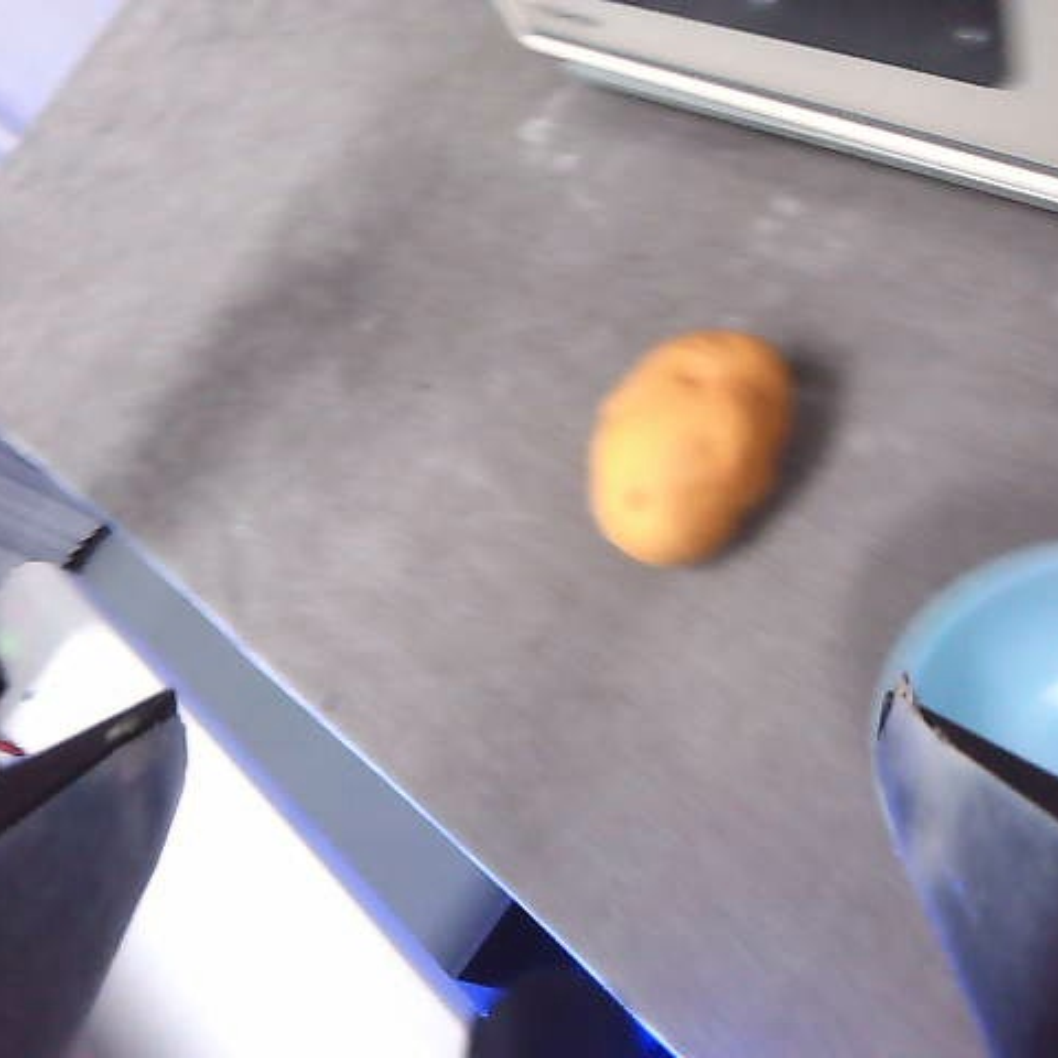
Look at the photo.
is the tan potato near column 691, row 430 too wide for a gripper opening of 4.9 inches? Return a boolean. false
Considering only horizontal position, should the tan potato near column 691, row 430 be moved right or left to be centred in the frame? left
